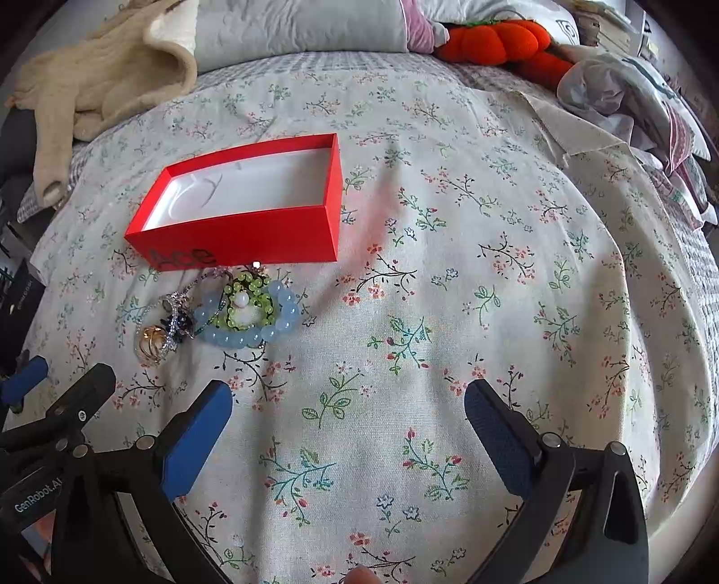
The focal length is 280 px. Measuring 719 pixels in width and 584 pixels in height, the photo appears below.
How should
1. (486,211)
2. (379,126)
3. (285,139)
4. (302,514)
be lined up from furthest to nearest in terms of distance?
(379,126)
(486,211)
(285,139)
(302,514)

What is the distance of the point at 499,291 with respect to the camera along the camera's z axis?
191 millimetres

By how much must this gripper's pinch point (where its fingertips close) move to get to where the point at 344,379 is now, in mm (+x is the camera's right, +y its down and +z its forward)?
(-5, 10, 39)

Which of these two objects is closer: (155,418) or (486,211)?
(155,418)

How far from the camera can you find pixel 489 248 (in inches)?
8.27

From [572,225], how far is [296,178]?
280 mm

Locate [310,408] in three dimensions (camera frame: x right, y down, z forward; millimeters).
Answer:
(-25, 62, 156)

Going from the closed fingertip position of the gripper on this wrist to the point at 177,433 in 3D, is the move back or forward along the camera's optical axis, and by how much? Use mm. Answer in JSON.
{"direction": "back", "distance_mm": 63}

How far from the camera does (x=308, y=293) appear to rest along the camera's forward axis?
0.20 m

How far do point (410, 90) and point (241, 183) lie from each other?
0.33 meters

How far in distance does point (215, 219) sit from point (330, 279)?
0.09 meters

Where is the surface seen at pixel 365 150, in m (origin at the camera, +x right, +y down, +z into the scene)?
(0.015, -0.171, 0.275)

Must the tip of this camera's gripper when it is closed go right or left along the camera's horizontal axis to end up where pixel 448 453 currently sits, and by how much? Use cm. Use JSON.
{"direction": "right", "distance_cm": 5.7}

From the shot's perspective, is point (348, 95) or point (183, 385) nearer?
point (183, 385)

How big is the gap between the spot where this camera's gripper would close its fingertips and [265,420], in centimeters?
6.7

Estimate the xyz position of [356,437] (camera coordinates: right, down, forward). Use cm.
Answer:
(0.2, 7.7, 14.8)

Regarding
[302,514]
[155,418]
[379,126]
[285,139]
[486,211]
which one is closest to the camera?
[302,514]

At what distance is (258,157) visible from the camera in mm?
212

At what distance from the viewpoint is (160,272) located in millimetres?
221

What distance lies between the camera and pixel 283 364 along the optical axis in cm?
17.3

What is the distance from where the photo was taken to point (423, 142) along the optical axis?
0.28 meters

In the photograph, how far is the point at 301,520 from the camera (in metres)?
0.12

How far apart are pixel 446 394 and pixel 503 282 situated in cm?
10.0

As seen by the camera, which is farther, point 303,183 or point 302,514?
point 303,183

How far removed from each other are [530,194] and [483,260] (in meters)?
0.13

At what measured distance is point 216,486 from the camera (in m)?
0.13

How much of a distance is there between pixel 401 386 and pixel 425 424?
0.03 m
